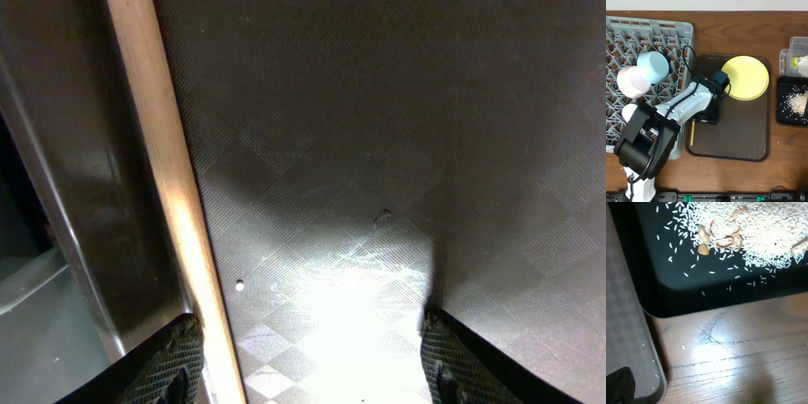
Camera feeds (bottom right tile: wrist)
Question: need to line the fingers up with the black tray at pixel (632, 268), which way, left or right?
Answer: Confirmed: left.

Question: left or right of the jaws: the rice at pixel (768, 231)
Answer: Right.

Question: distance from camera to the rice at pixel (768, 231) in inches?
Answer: The rice at pixel (768, 231) sits about 9.0 inches away.

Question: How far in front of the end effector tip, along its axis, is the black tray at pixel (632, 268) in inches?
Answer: Something like 5.9 inches.

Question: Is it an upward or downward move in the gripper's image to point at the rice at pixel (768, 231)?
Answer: Up, as the camera sees it.

